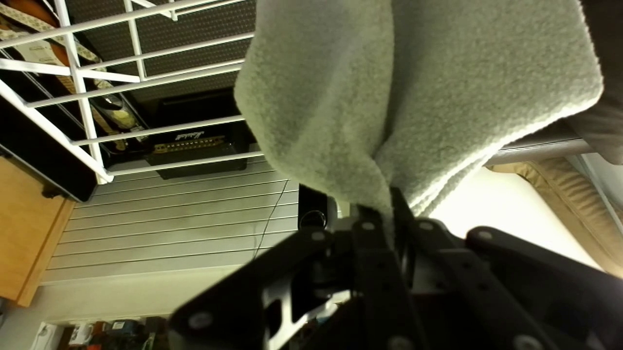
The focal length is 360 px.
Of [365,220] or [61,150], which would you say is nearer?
[365,220]

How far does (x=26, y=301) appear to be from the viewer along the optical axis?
1.73 m

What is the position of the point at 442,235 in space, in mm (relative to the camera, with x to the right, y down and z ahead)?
(44, 20, 123)

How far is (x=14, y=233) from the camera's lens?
173.2 cm

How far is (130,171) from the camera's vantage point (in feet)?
6.41

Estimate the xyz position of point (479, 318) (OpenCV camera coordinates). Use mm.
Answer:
(36, 31, 78)

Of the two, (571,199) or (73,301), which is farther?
(73,301)

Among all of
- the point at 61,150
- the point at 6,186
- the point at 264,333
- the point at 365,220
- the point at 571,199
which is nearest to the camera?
the point at 264,333

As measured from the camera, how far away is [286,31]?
0.15 metres

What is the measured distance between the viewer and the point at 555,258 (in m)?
0.11

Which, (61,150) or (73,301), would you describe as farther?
(61,150)

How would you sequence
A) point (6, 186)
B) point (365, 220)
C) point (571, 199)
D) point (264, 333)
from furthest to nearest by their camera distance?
point (6, 186)
point (571, 199)
point (365, 220)
point (264, 333)

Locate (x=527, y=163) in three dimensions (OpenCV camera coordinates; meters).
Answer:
(0.893, -0.054, 1.496)

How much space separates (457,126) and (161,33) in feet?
5.73

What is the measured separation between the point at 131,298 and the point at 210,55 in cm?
121.5

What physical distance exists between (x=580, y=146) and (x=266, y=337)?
1.47m

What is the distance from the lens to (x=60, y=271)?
1.80 meters

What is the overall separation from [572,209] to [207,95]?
1737mm

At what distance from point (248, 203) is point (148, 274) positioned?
575 mm

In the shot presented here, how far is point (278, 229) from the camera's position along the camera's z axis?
1.64 m

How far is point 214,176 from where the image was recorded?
188.8 centimetres

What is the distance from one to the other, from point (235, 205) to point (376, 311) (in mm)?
1734

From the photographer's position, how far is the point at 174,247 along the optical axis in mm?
1731
